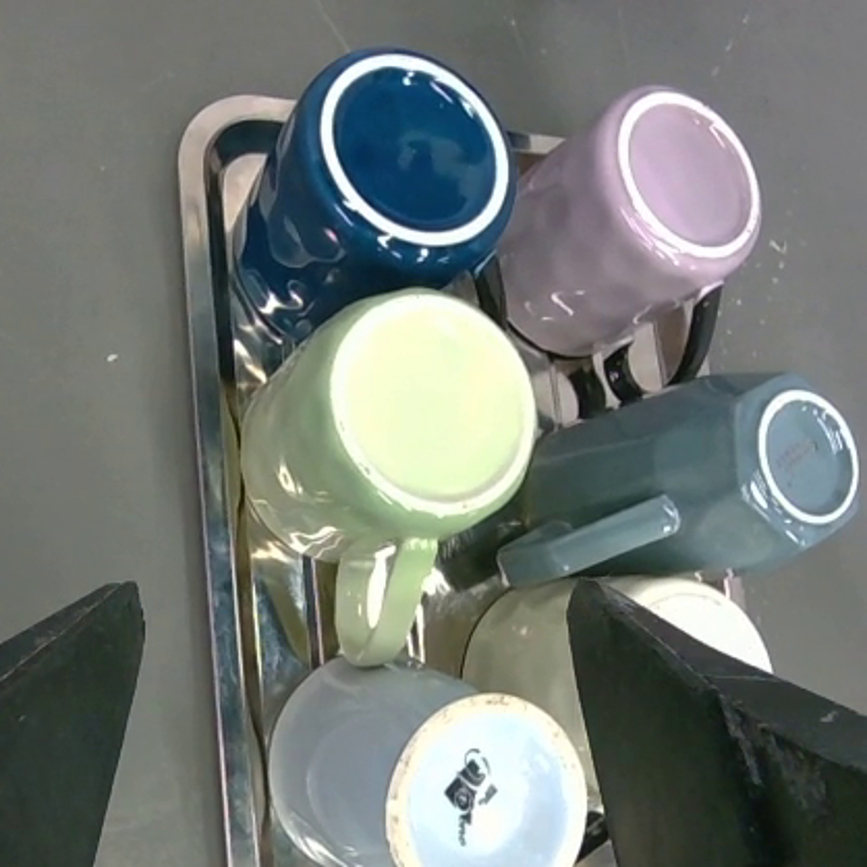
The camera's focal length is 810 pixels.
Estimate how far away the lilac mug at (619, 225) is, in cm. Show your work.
Real span ~ 8.1 cm
Edge pixels: (558, 146), (681, 303)
Span in the image = sqrt((681 - 558)**2 + (303 - 146)**2) = 199 px
Distance from the camera = focal length * real span / span in the image = 810 * 8.1 / 199 = 33.0 cm
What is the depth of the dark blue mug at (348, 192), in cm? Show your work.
Real span ~ 8.1 cm
Edge pixels: (272, 151), (480, 263)
Span in the image = sqrt((480 - 272)**2 + (263 - 151)**2) = 236 px
Distance from the camera = focal length * real span / span in the image = 810 * 8.1 / 236 = 27.8 cm
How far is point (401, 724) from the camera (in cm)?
24.3
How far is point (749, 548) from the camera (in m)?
0.277
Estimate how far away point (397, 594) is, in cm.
27.0
